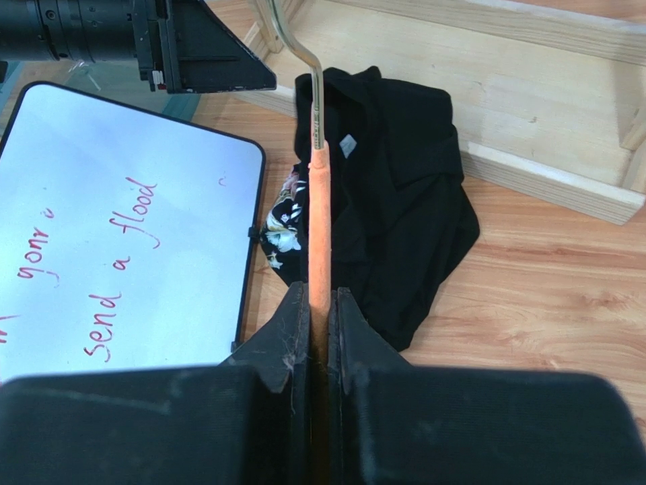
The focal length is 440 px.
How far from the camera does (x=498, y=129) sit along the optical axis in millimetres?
565

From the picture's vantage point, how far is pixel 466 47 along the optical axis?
622 mm

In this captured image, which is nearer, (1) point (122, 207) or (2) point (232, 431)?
(2) point (232, 431)

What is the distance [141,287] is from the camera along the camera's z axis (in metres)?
0.500

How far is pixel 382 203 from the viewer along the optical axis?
0.471 meters

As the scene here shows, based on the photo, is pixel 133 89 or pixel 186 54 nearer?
pixel 186 54

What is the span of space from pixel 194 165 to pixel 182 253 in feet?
0.394

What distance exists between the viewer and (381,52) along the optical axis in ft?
2.146

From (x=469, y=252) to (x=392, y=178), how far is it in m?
0.136

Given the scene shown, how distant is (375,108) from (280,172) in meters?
0.198

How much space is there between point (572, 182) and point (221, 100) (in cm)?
52.1

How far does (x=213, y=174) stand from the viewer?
57.3cm

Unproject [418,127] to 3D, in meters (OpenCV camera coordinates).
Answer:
(0.108, -0.130, 0.489)

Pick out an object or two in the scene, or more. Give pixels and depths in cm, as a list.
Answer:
- bench [557, 283]: 48.9 cm

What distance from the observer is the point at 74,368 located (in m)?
0.451

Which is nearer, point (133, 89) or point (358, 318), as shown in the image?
point (358, 318)

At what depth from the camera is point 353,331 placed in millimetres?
97

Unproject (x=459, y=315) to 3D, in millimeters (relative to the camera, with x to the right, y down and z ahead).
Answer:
(158, 84, 502)
